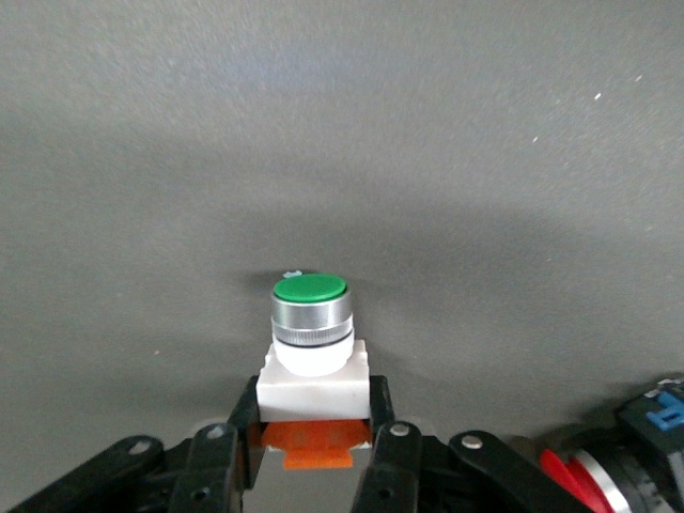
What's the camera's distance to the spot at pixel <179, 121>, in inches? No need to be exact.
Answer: 6
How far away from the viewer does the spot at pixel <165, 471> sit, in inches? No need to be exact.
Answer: 4
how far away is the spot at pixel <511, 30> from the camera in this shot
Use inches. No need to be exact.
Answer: 5
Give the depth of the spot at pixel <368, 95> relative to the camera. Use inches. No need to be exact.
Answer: 6
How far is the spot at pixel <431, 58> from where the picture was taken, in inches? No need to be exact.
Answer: 5
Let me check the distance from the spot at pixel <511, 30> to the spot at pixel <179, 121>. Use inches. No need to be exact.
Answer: 5
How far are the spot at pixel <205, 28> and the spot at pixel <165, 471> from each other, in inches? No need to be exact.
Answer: 5
